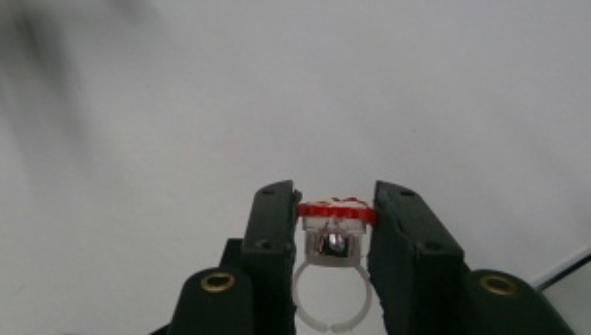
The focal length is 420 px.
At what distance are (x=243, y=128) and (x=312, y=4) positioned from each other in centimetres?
10.3

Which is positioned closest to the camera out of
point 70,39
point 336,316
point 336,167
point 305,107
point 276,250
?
point 276,250

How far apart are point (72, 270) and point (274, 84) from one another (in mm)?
157

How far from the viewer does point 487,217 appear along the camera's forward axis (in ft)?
0.682

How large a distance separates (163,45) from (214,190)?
0.119 meters

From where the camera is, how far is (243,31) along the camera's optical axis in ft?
0.938

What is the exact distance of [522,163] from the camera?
0.715 feet

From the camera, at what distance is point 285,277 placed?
72mm

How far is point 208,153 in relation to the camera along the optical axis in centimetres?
24.7

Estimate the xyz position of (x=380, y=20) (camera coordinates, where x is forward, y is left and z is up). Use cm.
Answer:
(27.4, -5.4, 9.4)

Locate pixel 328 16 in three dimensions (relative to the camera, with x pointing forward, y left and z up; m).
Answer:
(0.281, -0.022, 0.099)

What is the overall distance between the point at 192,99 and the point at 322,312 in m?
0.152

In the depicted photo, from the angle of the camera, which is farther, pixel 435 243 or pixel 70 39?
pixel 70 39

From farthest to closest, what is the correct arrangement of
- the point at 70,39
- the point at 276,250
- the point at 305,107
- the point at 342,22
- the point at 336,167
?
the point at 70,39 > the point at 342,22 > the point at 305,107 > the point at 336,167 > the point at 276,250

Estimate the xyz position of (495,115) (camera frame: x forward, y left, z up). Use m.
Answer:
(0.233, -0.109, 0.029)

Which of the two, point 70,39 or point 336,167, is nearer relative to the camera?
point 336,167

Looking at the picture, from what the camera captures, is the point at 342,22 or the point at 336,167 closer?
the point at 336,167

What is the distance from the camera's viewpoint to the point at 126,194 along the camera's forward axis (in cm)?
24.2

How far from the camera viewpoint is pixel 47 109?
0.279 m

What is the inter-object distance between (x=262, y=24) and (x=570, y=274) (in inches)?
8.98

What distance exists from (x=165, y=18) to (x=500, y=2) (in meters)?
0.223

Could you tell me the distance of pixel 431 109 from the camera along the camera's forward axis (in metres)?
0.240

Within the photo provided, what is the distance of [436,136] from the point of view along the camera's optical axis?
23.2 cm
